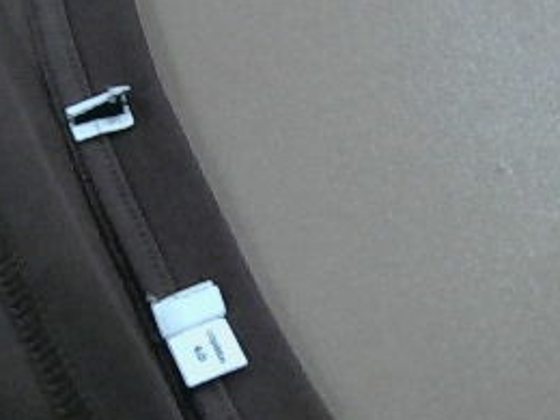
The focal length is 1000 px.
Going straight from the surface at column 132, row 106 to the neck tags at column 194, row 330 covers 2.1 in.
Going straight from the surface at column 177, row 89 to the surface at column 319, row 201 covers 1.6 in.
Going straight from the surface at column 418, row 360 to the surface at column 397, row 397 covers 0.3 in.
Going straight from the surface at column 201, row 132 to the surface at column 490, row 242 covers 2.5 in.
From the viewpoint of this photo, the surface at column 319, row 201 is 7.9 in away.
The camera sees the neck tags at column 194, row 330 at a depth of 7.5 in.
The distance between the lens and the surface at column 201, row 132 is 8.3 in.
